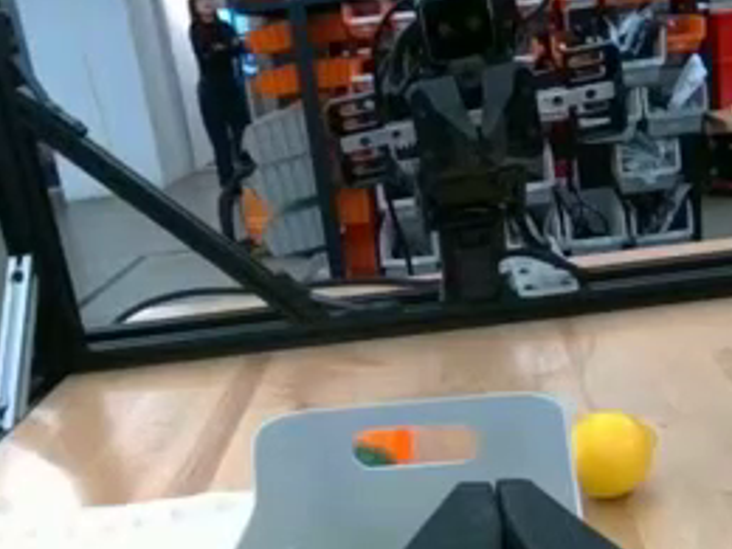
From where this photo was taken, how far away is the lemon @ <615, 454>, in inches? Roughly 17.3 in.
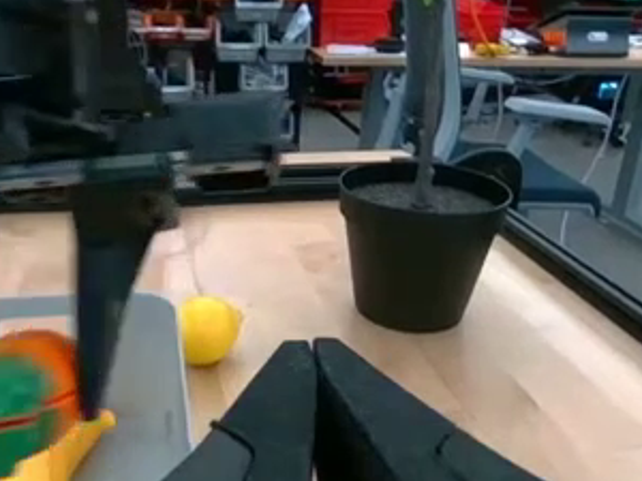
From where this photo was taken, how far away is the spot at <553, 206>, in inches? Roughly 79.1 in.
